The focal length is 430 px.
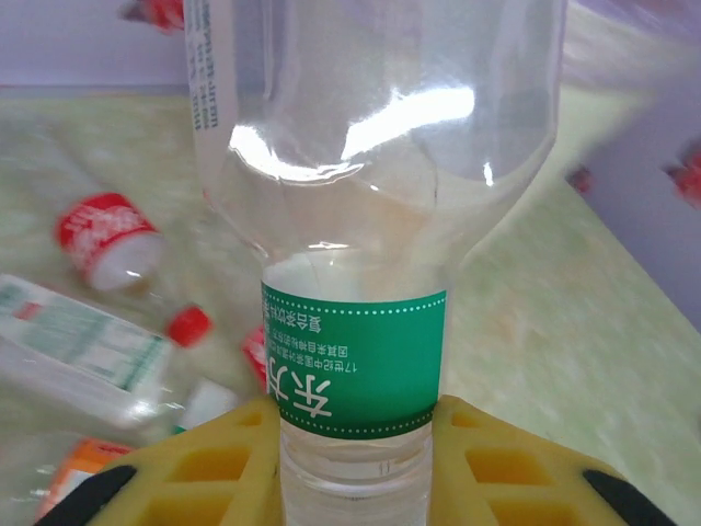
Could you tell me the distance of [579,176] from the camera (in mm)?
746

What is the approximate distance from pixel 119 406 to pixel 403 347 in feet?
0.811

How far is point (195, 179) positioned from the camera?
1.440 ft

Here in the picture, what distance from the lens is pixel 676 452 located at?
0.452 metres

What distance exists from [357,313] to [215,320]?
0.312 m

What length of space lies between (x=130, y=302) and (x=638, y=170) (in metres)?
0.729

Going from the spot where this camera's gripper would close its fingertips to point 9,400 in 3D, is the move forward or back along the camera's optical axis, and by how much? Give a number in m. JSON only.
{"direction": "forward", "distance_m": 0.186}

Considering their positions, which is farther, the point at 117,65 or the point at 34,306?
the point at 117,65

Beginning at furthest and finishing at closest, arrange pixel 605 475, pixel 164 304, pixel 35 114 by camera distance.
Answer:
pixel 35 114 > pixel 164 304 > pixel 605 475

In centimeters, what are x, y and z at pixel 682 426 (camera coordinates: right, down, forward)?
(37.0, 18.3, 47.5)

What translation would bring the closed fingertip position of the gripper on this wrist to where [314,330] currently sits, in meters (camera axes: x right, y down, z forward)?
(-0.007, -0.018, -0.019)

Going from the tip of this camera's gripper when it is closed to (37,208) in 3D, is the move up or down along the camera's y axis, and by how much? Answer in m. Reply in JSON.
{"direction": "up", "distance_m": 0.076}

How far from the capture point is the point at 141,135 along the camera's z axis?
447 millimetres

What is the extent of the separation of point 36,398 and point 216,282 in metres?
0.152

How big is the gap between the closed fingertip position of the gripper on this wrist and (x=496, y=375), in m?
0.373

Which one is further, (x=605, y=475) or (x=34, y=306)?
(x=34, y=306)

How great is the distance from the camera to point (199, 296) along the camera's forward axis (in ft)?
1.212

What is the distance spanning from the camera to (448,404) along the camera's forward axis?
0.086 metres

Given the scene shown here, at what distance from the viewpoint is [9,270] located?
328 mm

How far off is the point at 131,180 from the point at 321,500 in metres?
0.407

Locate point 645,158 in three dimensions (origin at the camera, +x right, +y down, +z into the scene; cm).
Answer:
(45.4, -16.0, 65.6)

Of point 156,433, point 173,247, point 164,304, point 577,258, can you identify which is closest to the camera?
point 156,433

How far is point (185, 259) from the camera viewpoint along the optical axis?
384 millimetres

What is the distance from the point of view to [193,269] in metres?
0.381

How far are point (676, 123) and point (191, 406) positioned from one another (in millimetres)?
728

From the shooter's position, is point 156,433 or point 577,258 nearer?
point 156,433

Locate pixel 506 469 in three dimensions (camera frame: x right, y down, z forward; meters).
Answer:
(0.026, 0.035, 0.072)
